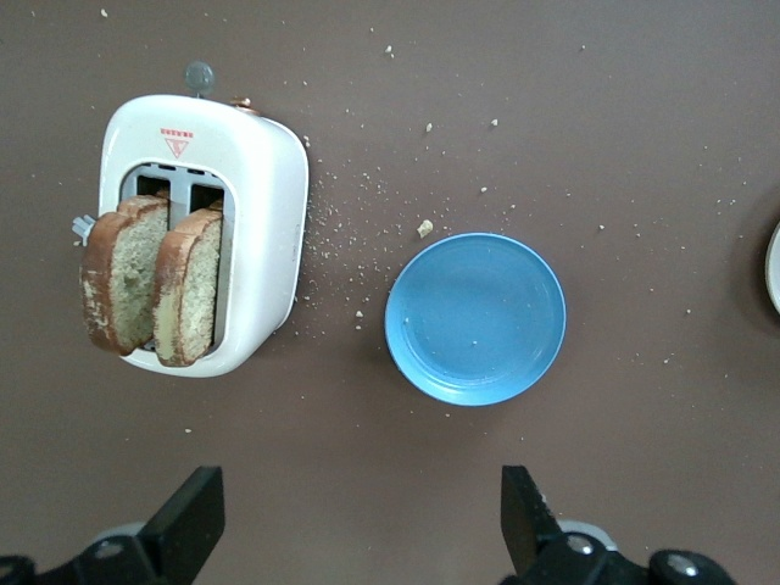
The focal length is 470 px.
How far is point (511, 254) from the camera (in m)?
0.506
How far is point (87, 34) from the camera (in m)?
0.472
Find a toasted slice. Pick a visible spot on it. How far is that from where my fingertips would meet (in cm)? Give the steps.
Where the fingertips would meet: at (364, 475), depth ≈ 16.4 cm
Toasted slice: at (120, 255), depth ≈ 31.0 cm
Ahead = object depth − fingertip depth = 31.0 − 16.4 = 14.6 cm
Right of the fingertips ≈ -17.1 cm
Down from the fingertips ≈ -9.0 cm
Straight-line distance = √(ahead² + right² + down²) = √(14.6² + (-17.1)² + (-9.0)²) = 24.2 cm
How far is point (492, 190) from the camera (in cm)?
50.5
